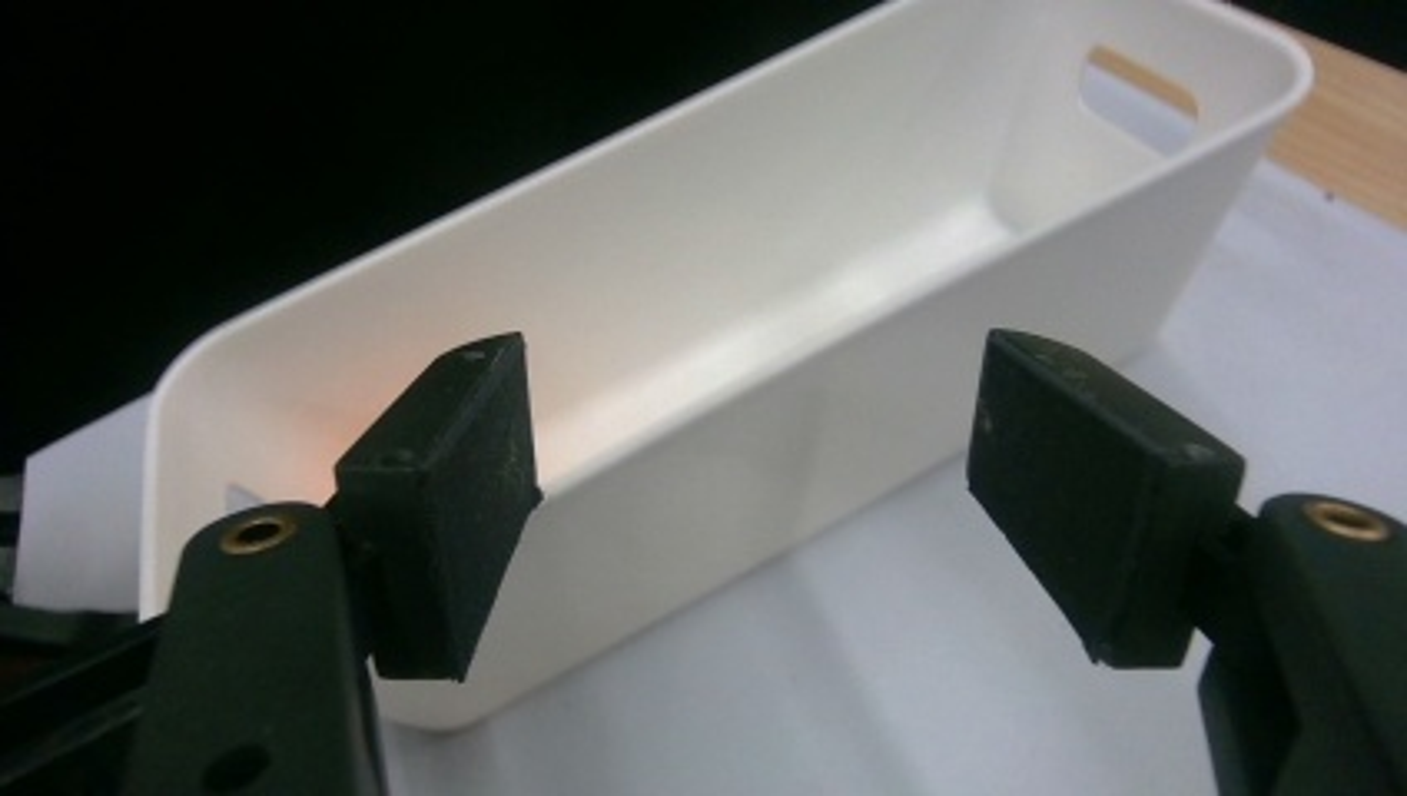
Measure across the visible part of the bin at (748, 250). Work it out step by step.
True span ≈ 12.8 cm
Opposite edges: (579, 152), (779, 553)
Apparent span = √((779 − 579)² + (553 − 152)²) = 448 px
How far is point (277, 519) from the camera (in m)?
0.072
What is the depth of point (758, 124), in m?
0.217
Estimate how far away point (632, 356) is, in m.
0.258
